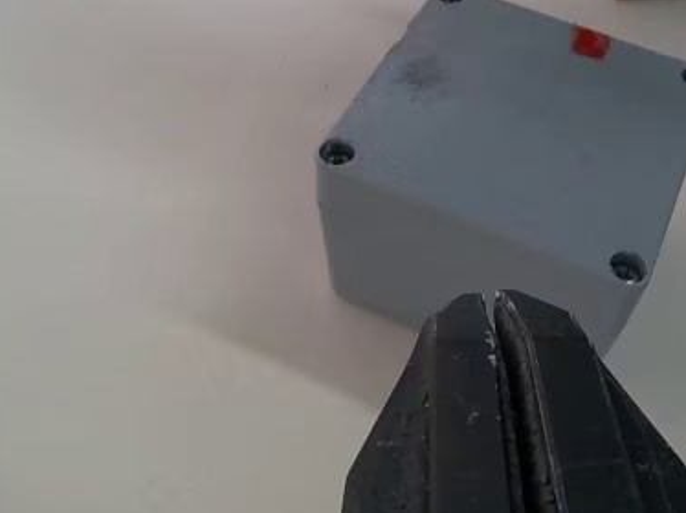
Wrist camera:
> Teleop here, how wide is the lid at (x=518, y=110) so I can set the jaws?
7.4 centimeters
